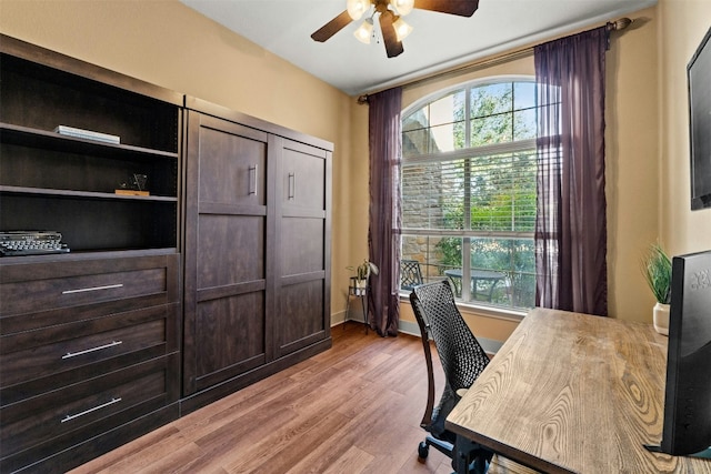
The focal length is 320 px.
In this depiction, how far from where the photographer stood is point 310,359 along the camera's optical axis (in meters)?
2.94

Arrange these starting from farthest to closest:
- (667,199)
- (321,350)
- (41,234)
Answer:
(321,350) > (667,199) > (41,234)

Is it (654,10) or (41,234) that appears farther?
(654,10)

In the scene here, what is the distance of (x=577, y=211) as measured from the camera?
257 centimetres

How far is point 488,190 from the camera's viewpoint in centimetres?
319

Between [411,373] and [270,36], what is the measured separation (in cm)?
323

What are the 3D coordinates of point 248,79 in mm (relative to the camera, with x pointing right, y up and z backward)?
(-1004, 1478, -2967)

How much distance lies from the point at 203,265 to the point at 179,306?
300 millimetres

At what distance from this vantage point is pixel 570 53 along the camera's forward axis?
2629mm

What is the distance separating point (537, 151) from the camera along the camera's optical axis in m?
2.77

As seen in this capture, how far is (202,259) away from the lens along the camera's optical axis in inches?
85.1

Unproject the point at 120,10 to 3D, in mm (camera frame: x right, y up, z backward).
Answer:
(-1604, 1547, -2162)

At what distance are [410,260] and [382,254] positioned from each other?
1.17 feet

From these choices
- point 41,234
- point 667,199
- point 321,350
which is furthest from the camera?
point 321,350

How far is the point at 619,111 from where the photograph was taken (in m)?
2.50

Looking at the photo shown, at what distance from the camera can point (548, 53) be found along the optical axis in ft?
8.97

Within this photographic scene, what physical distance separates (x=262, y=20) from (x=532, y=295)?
341 cm

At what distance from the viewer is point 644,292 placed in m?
2.43

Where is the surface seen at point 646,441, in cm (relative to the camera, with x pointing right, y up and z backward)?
(71, -50, -77)

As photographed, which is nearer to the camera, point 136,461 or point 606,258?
point 136,461

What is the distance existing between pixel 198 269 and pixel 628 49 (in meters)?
3.62

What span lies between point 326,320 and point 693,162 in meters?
2.79

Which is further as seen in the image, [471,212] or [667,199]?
[471,212]
